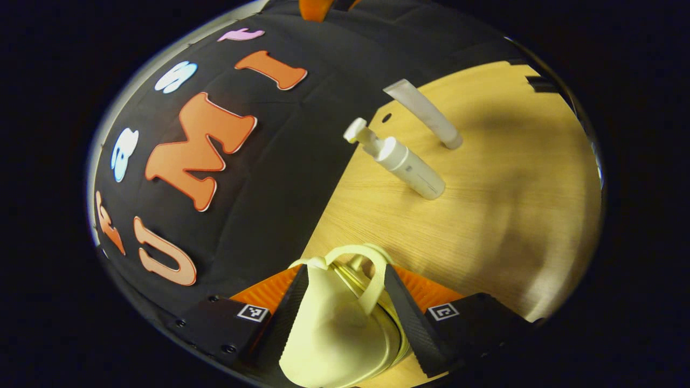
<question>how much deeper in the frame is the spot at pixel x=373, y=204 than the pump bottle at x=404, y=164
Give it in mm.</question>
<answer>211 mm</answer>
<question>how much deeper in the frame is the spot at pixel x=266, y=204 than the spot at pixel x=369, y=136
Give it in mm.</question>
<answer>380 mm</answer>
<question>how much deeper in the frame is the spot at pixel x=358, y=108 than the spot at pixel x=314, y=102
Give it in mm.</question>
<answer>114 mm</answer>
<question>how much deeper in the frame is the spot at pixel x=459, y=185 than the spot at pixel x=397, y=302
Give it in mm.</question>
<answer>163 mm</answer>
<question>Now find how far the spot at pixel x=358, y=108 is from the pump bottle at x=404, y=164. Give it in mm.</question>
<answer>665 mm</answer>
